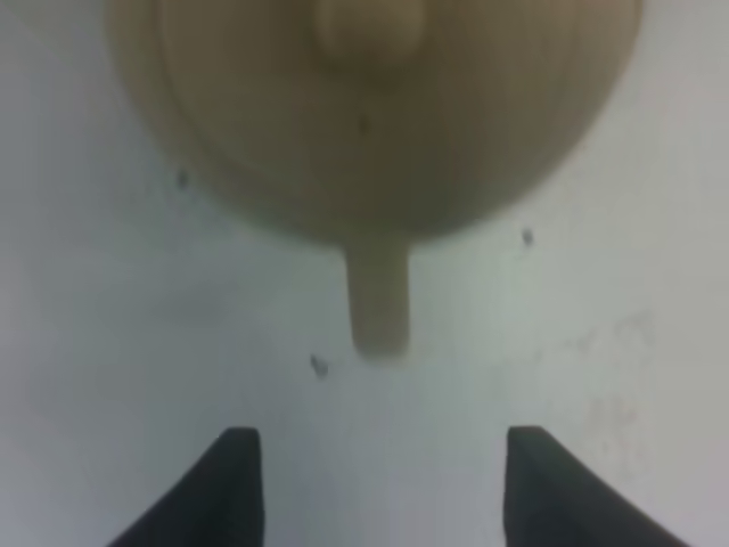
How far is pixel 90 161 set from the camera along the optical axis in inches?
6.52

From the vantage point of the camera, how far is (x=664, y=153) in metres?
0.163

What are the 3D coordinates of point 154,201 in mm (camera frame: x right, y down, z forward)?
(-53, -19, 171)

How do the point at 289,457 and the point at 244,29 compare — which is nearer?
the point at 244,29

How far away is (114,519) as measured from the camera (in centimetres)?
21.3

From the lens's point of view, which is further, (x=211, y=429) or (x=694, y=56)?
(x=211, y=429)

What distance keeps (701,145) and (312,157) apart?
3.58 inches

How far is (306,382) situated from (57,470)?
0.080 meters

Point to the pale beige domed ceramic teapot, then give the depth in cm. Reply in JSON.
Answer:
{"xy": [377, 104], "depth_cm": 16.0}

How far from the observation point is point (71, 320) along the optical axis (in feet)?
0.608

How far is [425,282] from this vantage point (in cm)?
18.0

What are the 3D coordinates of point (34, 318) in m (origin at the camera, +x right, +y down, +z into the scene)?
(-0.089, 0.011, 0.185)

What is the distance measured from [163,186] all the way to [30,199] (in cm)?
3.2

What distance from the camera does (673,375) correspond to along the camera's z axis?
0.626 ft

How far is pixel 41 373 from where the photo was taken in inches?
7.57

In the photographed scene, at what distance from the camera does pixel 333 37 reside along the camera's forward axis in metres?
0.154

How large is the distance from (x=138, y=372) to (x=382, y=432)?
0.233 feet
